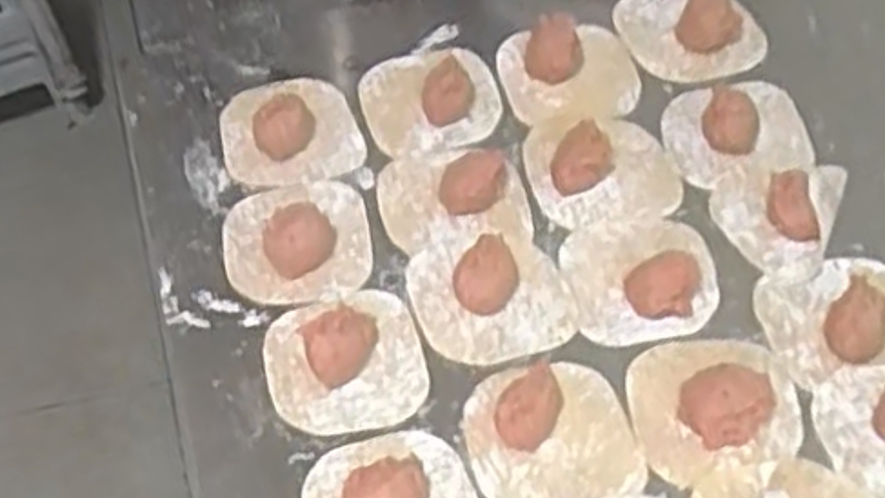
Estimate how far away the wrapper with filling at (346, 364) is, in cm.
54.9
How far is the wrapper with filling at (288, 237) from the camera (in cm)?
58.9
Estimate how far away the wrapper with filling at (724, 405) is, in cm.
52.7
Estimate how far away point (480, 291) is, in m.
0.557
